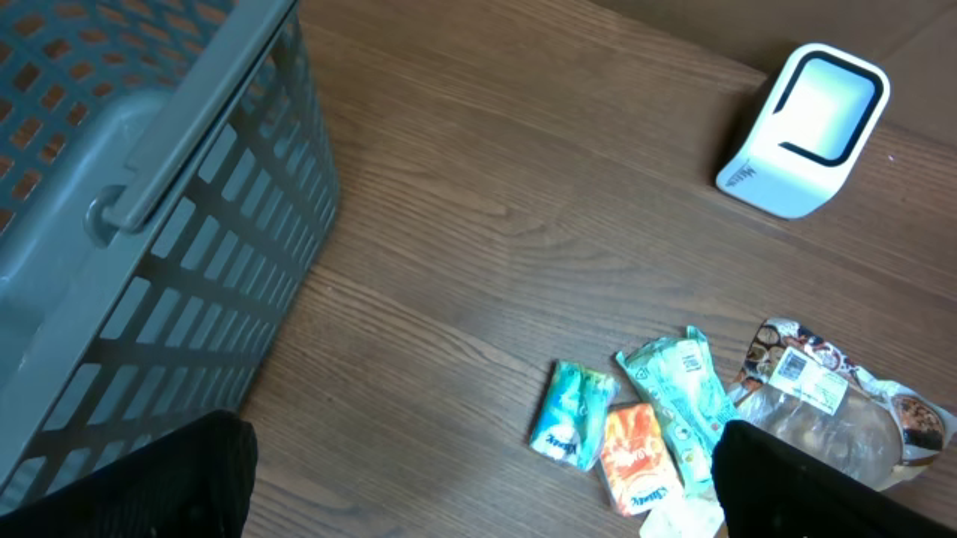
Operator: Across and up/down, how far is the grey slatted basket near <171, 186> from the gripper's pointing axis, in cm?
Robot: left 10.3cm / up 2.7cm
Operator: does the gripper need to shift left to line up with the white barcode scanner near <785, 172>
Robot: no
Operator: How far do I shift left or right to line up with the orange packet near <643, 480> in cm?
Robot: right 12.6cm
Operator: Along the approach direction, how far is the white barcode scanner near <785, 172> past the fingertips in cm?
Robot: approx. 33.7cm
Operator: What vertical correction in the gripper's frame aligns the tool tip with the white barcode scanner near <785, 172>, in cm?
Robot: down 3.3cm
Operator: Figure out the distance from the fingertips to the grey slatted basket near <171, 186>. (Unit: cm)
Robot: approx. 13.7cm
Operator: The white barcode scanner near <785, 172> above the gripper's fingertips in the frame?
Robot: yes
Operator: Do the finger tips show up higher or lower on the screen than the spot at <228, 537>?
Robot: higher
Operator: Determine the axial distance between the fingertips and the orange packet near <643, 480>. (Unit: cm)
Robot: approx. 19.3cm
